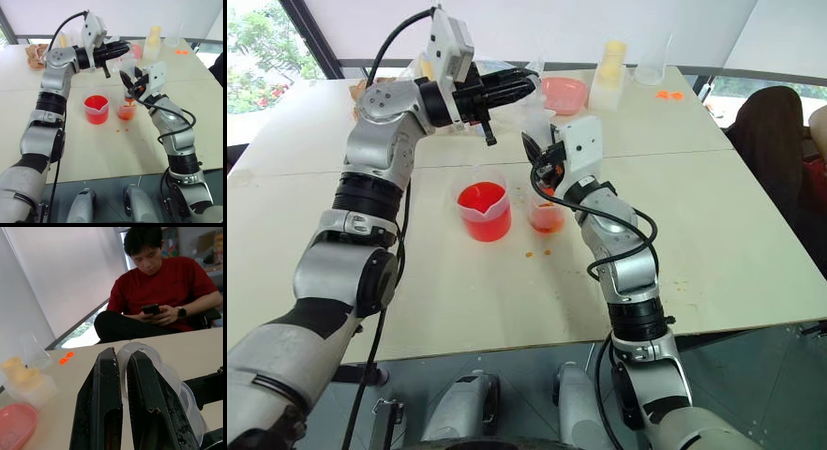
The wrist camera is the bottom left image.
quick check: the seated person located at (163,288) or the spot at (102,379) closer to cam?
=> the spot at (102,379)
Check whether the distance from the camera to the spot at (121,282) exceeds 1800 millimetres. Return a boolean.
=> false
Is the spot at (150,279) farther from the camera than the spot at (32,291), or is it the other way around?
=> the spot at (150,279)
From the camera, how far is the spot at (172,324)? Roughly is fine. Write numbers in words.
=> nine hundred sixty-three millimetres
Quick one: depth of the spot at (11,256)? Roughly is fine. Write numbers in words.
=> eight hundred seventeen millimetres
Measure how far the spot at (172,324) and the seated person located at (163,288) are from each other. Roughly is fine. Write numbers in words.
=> two hundred twenty millimetres
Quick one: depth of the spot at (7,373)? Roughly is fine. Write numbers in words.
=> four hundred fifty-two millimetres
